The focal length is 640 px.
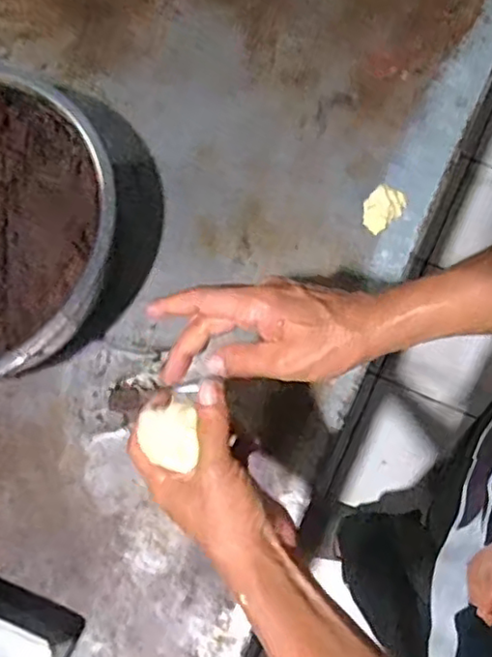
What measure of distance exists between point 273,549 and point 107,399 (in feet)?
1.18

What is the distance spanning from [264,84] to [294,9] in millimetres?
129

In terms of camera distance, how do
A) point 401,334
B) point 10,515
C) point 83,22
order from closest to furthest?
point 401,334 < point 10,515 < point 83,22

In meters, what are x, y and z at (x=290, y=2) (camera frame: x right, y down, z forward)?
(0.064, -0.425, 0.827)

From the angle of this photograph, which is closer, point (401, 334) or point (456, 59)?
point (401, 334)

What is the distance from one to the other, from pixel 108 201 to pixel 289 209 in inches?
7.58

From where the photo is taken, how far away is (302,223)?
722mm

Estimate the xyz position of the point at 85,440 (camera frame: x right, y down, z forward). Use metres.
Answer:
(-0.164, 0.120, 0.733)

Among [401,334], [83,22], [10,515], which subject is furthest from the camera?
[83,22]

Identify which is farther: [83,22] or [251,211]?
[83,22]

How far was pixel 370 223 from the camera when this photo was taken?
71.9cm

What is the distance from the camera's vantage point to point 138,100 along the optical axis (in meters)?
0.81

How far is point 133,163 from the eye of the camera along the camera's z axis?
0.79 meters

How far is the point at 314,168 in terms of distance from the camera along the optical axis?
73.7 cm

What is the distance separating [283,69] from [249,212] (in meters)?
0.20

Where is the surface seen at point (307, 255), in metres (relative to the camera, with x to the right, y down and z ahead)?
(0.076, -0.084, 0.721)

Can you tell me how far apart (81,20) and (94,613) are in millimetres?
713

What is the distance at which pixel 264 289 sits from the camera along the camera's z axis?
0.44 meters

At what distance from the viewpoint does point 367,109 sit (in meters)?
0.75

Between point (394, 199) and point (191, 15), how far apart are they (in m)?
0.37

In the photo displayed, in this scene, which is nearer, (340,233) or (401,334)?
(401,334)

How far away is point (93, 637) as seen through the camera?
665mm

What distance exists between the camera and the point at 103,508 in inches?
27.63
